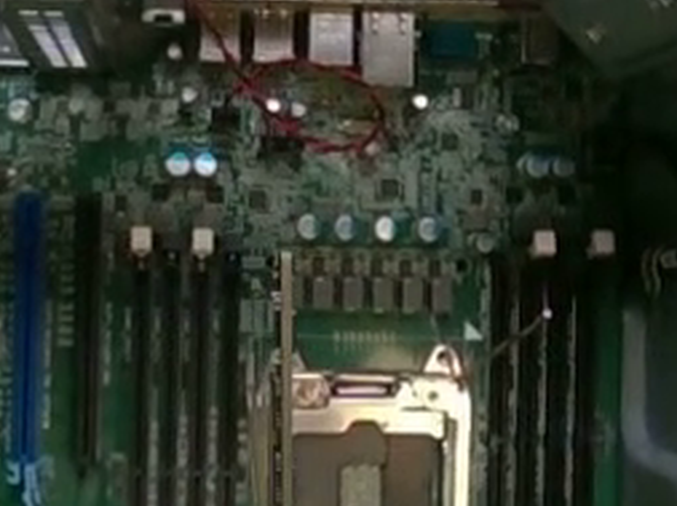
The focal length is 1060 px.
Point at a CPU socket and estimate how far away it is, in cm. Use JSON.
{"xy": [381, 440], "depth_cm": 36.7}
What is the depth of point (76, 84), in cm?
36.7
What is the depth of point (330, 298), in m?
0.36
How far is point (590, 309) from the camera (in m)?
0.37
